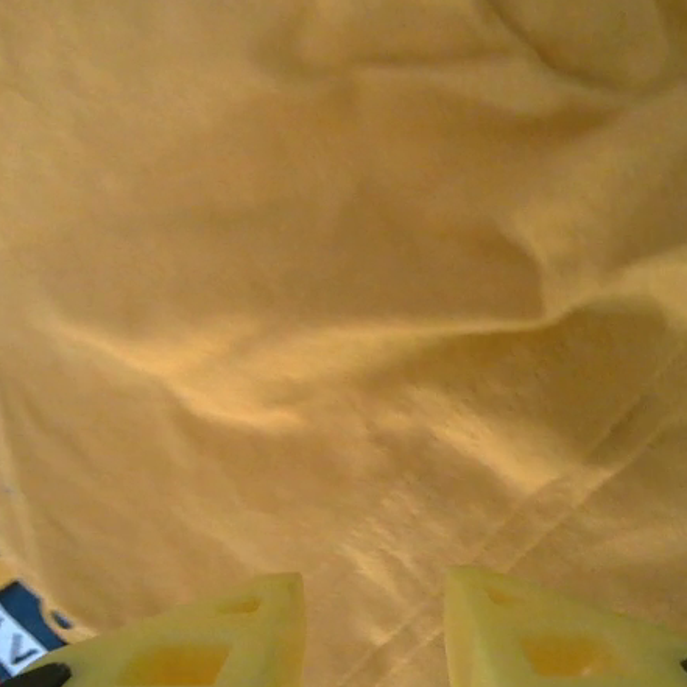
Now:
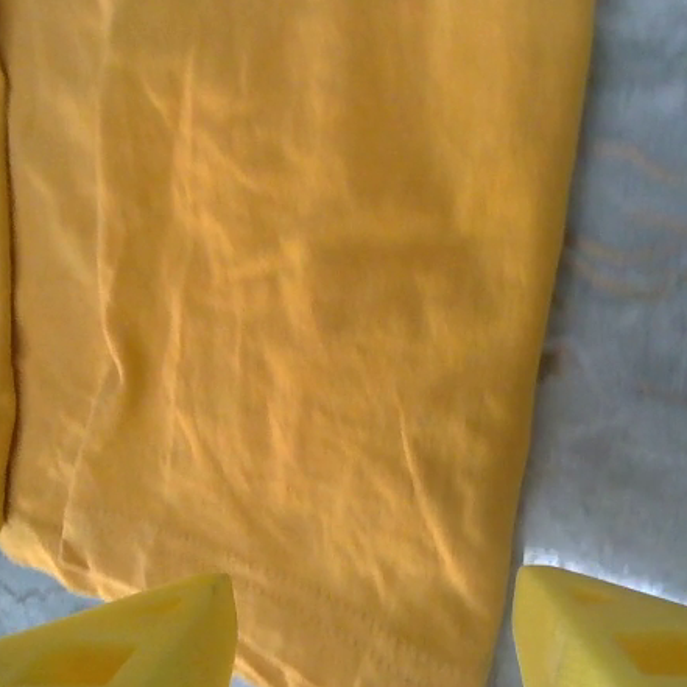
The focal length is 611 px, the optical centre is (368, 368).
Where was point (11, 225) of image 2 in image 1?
out of view
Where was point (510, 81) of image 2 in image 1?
out of view
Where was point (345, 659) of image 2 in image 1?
out of view
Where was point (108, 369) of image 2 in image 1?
out of view
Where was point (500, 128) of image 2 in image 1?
out of view
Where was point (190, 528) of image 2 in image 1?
out of view
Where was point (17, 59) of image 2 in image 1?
out of view
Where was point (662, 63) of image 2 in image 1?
out of view
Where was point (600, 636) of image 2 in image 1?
on the gripper
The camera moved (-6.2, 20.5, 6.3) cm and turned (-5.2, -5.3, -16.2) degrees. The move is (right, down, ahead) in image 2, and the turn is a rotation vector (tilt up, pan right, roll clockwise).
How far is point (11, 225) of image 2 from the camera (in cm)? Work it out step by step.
In image 1: out of view, so can't triangulate
Depth ≈ 20.2 cm
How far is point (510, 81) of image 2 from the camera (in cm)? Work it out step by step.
In image 1: out of view, so can't triangulate
Depth ≈ 11.4 cm
